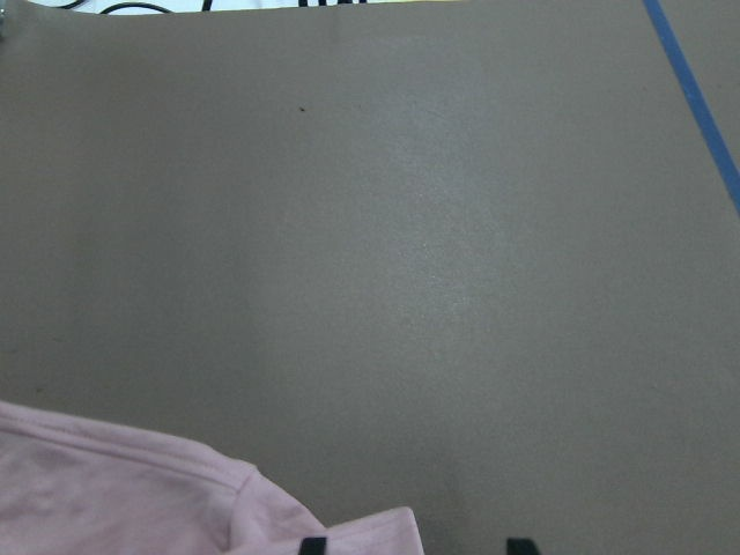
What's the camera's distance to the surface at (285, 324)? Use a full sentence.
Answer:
As far as I can tell, the surface at (285, 324) is 23.1 cm from the camera.
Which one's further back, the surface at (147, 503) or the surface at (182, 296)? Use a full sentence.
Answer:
Between the surface at (147, 503) and the surface at (182, 296), the object deeper in the scene is the surface at (182, 296).
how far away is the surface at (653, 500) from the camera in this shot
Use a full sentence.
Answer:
The depth at the surface at (653, 500) is 20.6 cm.
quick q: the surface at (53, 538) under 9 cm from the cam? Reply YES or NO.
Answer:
NO.
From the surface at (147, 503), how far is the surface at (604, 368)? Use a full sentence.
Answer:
The surface at (604, 368) lies at a distance from the surface at (147, 503) of about 19.0 cm.
